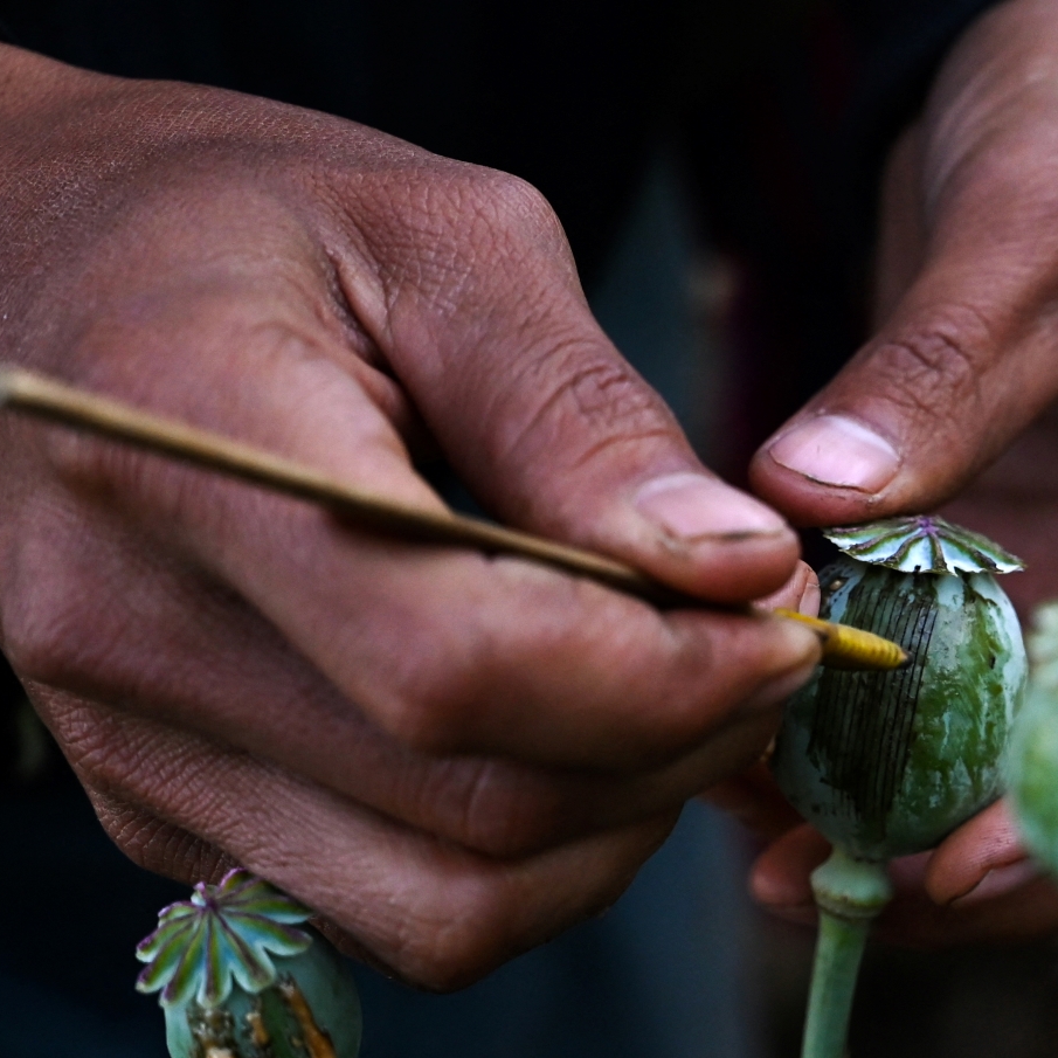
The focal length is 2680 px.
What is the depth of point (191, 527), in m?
0.323
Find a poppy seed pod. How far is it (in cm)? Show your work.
Position in the image: (919, 707)
Endpoints: (866, 857), (948, 524)
Apparent span = √((948 - 866)² + (857 - 524)²) = 343 px
True span ≈ 4.7 cm
Distance from the camera = focal length · true span / apparent span = 2680 · 4.7 / 343 = 36.7 cm
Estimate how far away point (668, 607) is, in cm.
33.5
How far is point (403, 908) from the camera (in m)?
0.347
